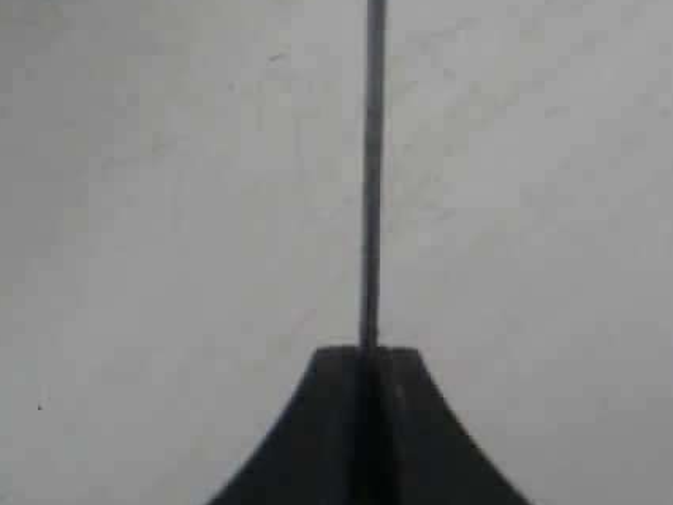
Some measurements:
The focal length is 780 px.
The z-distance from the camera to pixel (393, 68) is 209 millimeters.
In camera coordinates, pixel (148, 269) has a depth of 250 millimeters.
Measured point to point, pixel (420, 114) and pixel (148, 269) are 101 millimeters apart.
